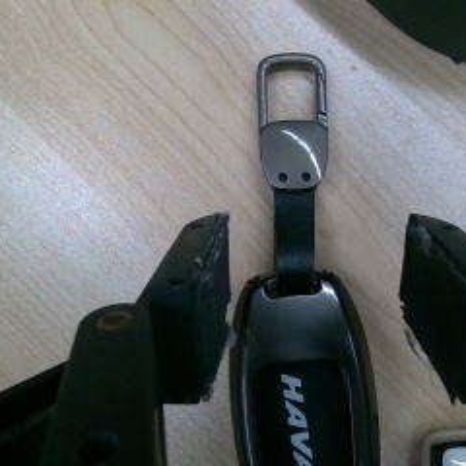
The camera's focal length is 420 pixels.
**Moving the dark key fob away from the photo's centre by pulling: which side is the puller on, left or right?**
right

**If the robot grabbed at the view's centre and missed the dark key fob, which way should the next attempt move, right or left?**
right

